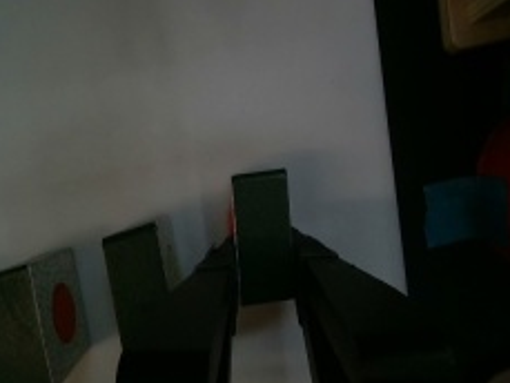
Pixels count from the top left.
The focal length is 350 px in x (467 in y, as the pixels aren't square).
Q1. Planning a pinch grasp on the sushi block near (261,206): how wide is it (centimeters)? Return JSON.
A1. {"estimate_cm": 2}

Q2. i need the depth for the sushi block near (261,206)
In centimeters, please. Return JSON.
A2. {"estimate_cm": 12}

